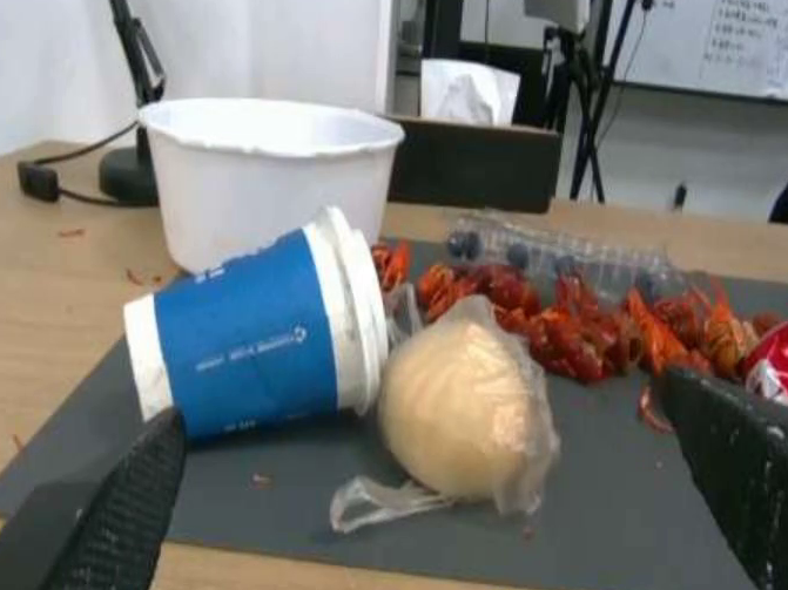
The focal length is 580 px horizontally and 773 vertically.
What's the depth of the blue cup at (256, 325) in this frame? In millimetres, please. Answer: approximately 282 mm
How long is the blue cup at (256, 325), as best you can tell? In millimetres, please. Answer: approximately 125 mm
